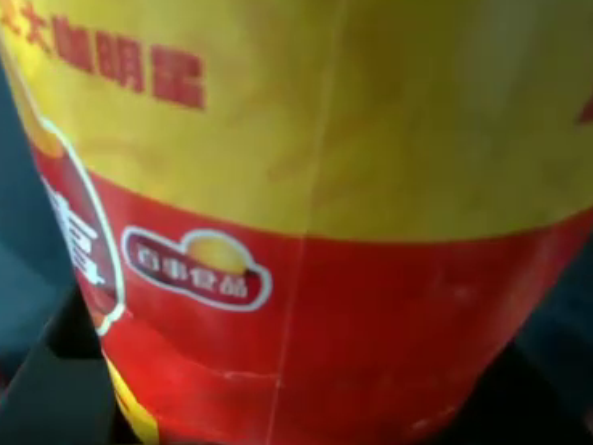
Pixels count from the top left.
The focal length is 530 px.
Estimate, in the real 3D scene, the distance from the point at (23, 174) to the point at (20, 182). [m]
0.008 metres
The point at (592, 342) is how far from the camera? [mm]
306 millimetres
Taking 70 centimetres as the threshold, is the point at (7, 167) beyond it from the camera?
No
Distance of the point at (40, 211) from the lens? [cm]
35.3 centimetres
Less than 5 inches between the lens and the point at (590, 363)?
No
